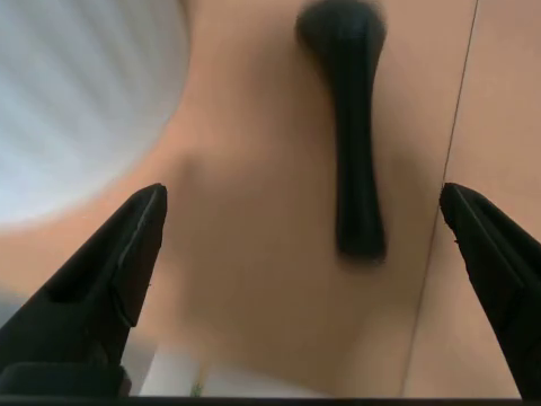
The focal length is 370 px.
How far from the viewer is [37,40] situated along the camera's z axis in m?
0.124

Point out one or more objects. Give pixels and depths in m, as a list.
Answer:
- holder (33,102): 0.135 m
- utensil (354,134): 0.180 m

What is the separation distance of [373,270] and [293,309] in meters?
0.041

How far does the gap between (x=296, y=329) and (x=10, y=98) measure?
0.140 meters

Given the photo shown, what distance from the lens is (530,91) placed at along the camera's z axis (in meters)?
0.200

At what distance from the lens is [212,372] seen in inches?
6.19

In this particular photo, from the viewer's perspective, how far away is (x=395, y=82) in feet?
0.682

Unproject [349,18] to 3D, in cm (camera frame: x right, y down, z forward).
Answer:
(4.3, -10.0, 19.8)

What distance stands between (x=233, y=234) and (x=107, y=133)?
7.4 cm

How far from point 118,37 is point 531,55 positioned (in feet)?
0.735

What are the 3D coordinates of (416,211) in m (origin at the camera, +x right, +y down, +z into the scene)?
(0.071, 0.004, 0.177)

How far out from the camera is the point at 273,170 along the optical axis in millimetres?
185

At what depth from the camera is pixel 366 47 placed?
195 millimetres

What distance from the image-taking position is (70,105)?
14.8 cm

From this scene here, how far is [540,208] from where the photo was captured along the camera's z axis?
173 millimetres
